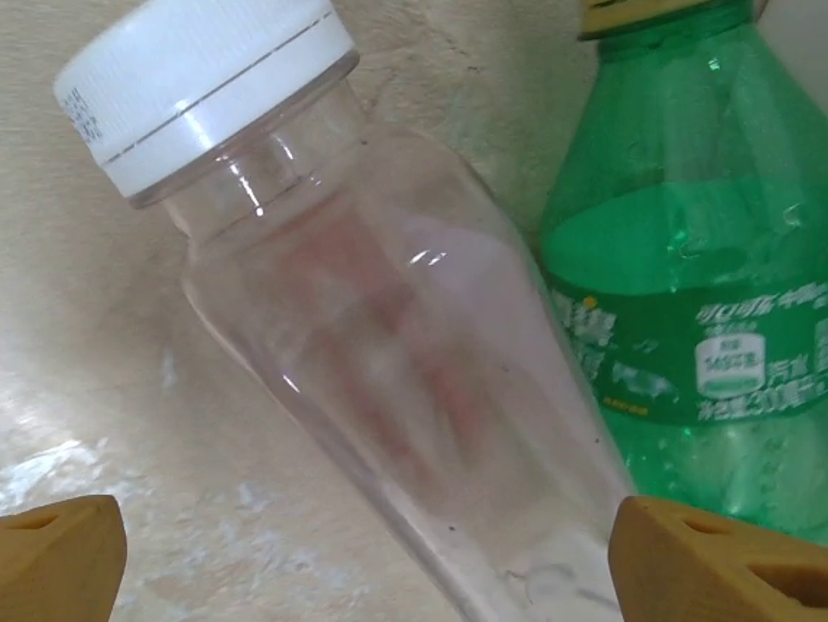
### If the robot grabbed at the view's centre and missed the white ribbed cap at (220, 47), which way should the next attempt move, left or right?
left

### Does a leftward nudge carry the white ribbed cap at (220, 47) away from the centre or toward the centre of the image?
away from the centre

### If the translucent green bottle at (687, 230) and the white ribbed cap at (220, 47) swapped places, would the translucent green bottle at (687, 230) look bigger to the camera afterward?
yes

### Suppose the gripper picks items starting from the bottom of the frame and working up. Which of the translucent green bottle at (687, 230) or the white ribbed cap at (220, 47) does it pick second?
the white ribbed cap

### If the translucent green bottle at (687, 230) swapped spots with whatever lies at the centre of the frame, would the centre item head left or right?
right

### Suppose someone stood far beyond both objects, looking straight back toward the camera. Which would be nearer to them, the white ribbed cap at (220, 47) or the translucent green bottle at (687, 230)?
the translucent green bottle

